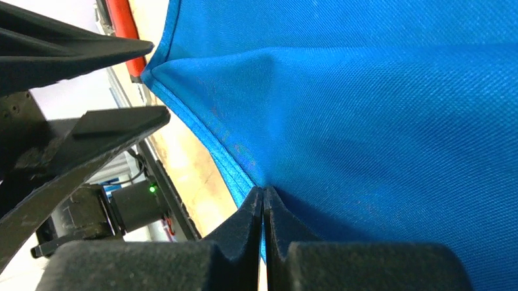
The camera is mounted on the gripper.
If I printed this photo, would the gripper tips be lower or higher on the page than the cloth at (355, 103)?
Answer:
lower
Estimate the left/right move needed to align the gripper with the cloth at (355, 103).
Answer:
3.0 cm right
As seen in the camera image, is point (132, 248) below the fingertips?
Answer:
yes
